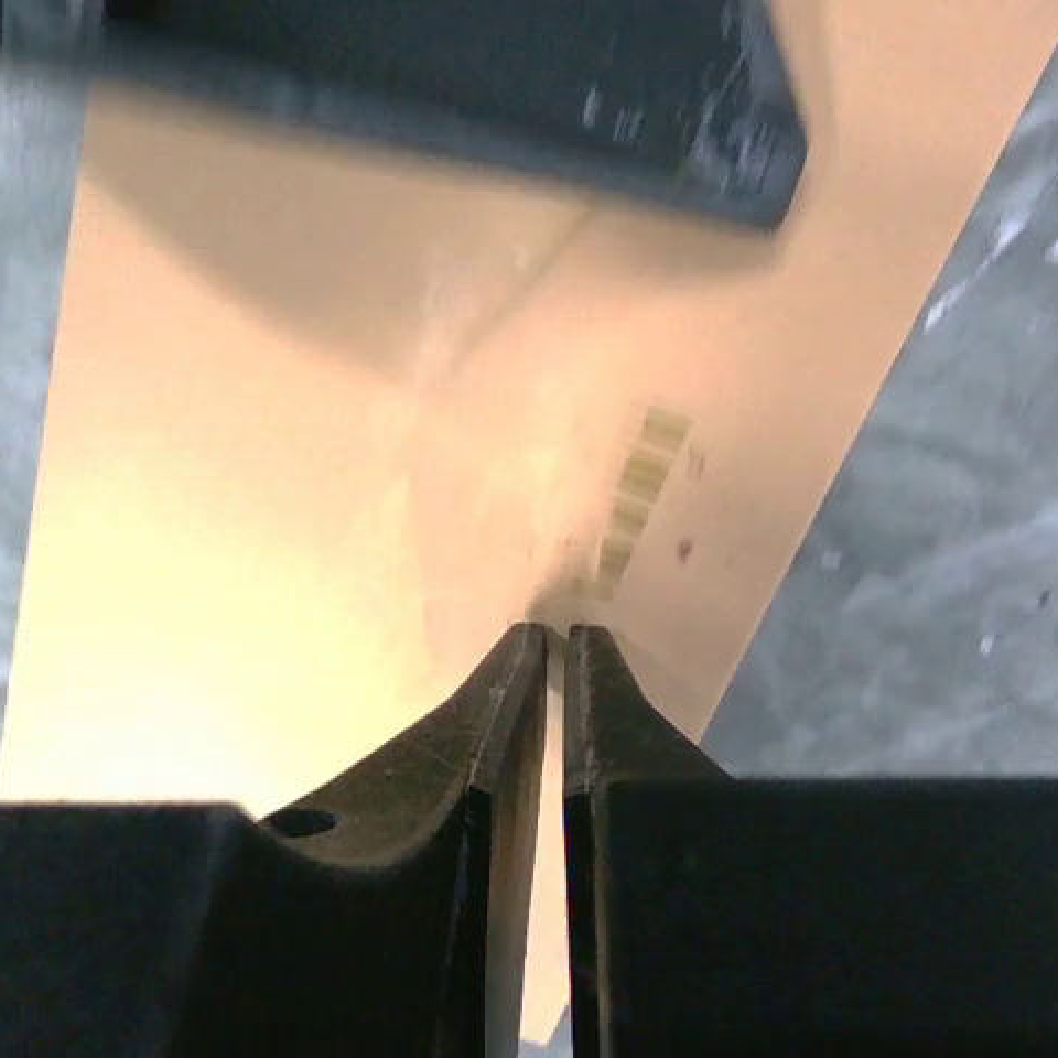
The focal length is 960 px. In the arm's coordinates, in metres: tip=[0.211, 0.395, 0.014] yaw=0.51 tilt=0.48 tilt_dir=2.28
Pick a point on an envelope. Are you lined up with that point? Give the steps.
Envelope: at (463, 397)
Going straight down, the gripper lands at: (561, 632)
Gap right in the picture ≈ -0.014 m
Gap up in the picture ≈ 0.039 m
Picture right, in the arm's axes = (cos(yaw), sin(yaw)) = (cos(0.51), sin(0.51)) = (0.873, 0.488)
Picture up, in the arm's axes = (-sin(yaw), cos(yaw)) = (-0.488, 0.873)
Move = gap right * picture right + gap up * picture up = -0.014 * (0.873, 0.488) + 0.039 * (-0.488, 0.873) = (-0.031, 0.027) m
Goal = tip + move = (0.211, 0.395) + (-0.031, 0.027) = (0.180, 0.422) m
Length of the move = sqrt((-0.031)^2 + 0.027^2) = 0.041 m
Lined up (within 0.02 m)? 0.041 >= 0.02, so no
